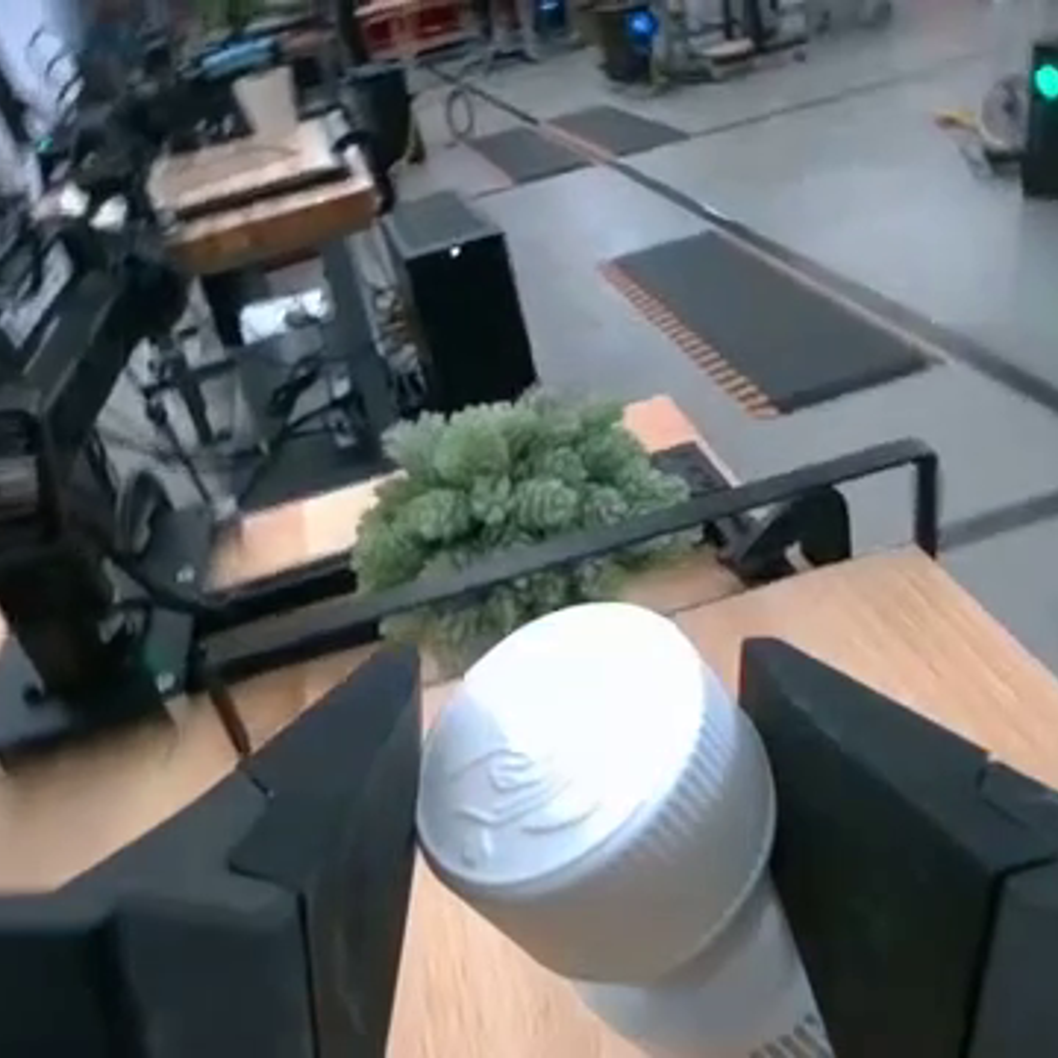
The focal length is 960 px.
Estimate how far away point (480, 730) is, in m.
0.091
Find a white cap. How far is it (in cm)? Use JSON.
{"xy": [592, 762], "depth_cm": 8.3}
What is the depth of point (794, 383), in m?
2.059
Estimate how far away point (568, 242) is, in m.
3.252
